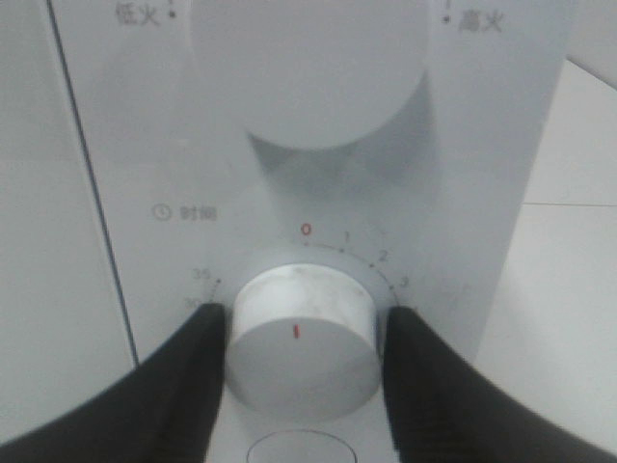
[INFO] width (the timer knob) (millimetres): 33
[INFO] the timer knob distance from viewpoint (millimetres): 104
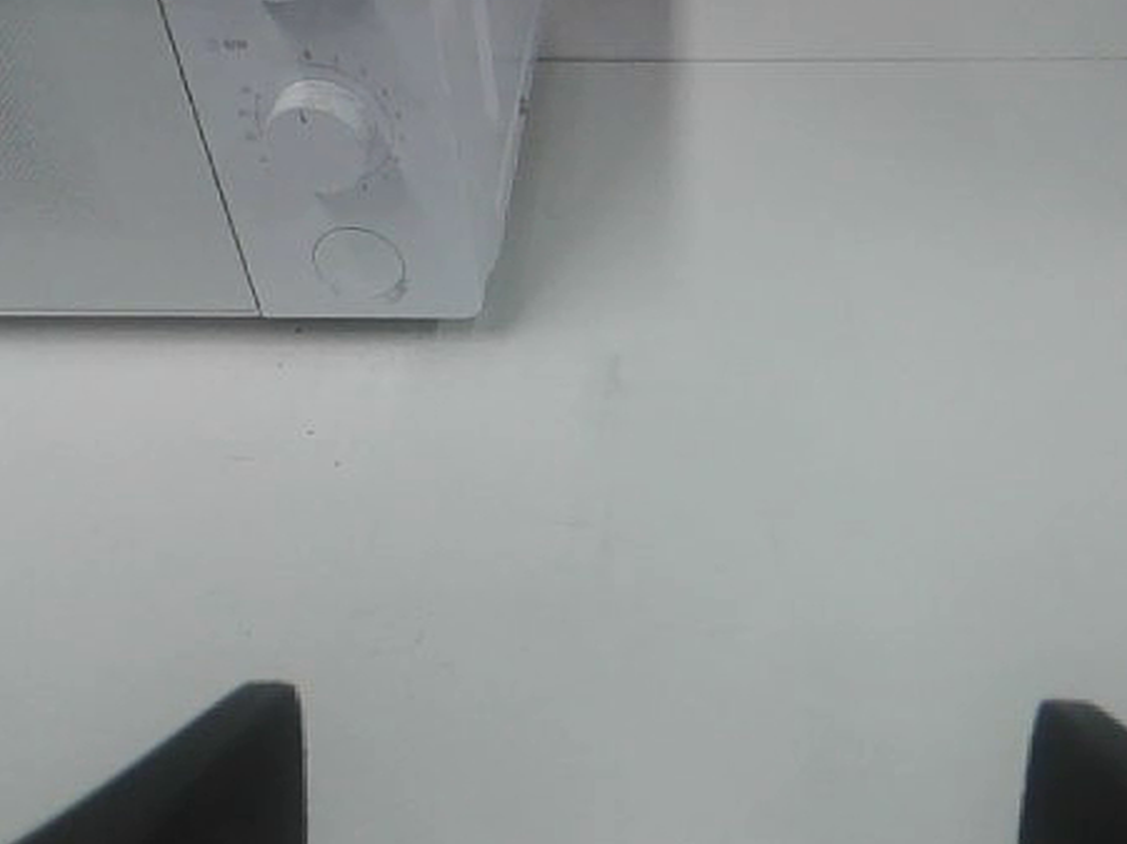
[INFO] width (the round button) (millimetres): 34
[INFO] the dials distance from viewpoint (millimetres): 437
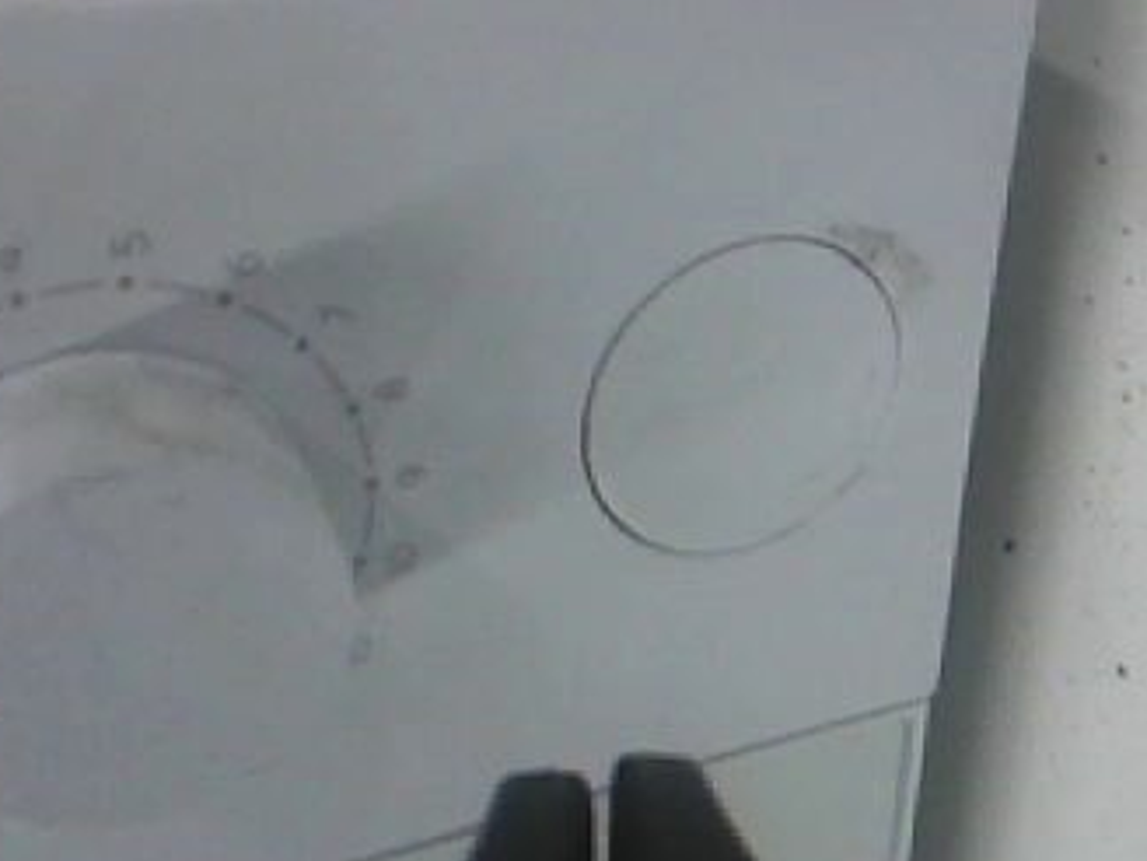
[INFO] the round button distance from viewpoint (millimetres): 163
